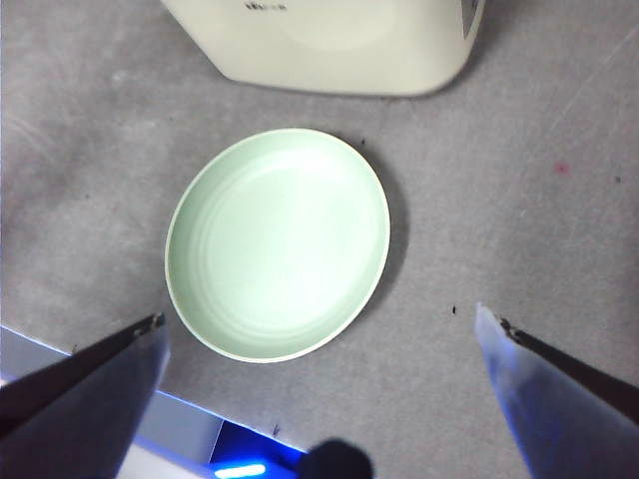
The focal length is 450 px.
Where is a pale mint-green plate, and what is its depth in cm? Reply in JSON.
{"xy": [278, 239], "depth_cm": 39.1}
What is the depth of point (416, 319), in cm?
34.0
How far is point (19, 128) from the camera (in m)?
0.55
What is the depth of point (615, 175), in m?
0.33
